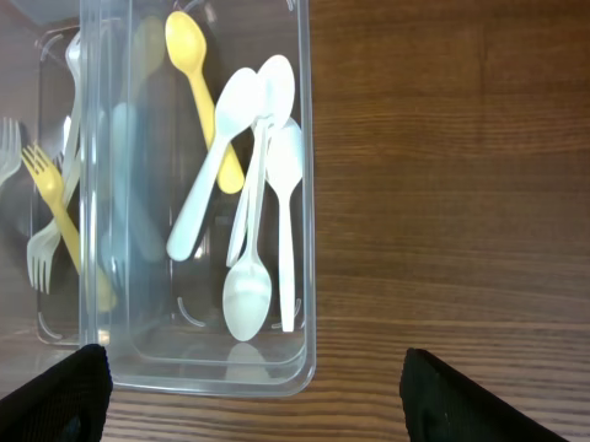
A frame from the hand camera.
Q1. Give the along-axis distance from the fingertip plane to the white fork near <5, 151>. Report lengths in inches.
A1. 11.6 in

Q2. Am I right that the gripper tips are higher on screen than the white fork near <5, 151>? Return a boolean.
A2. False

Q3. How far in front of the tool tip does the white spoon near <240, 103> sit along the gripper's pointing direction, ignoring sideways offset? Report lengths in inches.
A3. 9.5 in

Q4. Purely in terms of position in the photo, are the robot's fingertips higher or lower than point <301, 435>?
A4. Higher

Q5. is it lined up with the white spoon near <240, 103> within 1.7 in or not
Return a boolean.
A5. True

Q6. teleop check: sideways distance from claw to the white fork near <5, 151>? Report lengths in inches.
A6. 9.3 in to the left

